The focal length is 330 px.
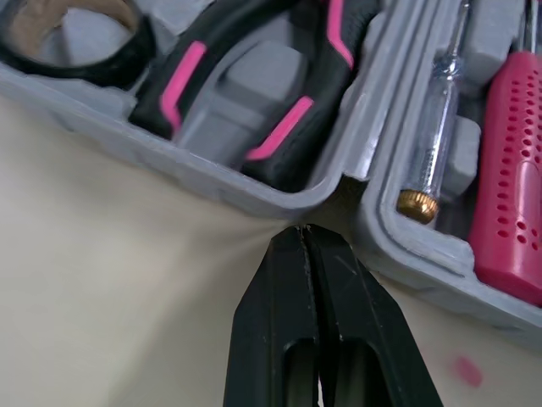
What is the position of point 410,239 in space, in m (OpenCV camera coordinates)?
(0.034, 0.009, 0.082)

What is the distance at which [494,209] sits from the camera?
9.8 cm

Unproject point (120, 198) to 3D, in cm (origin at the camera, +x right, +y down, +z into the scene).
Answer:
(-4.5, -0.2, 9.8)

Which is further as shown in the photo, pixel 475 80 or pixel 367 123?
pixel 475 80

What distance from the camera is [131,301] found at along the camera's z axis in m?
0.09

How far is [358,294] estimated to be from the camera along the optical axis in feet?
0.21

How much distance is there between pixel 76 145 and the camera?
0.336 ft

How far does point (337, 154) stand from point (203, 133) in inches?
1.65

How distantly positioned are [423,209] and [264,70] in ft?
0.22

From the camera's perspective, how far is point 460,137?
112mm

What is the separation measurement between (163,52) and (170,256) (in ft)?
0.21

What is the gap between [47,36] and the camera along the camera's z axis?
3.93 inches

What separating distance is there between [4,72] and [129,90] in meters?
0.03

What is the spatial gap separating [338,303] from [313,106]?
58mm

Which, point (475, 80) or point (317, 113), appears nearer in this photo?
point (317, 113)

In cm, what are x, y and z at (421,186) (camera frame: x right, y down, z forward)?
(4.3, -0.5, 9.7)

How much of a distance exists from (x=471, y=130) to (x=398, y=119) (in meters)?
0.04

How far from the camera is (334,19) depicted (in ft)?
0.37

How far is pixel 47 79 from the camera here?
87 millimetres

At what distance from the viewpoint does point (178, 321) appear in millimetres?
89
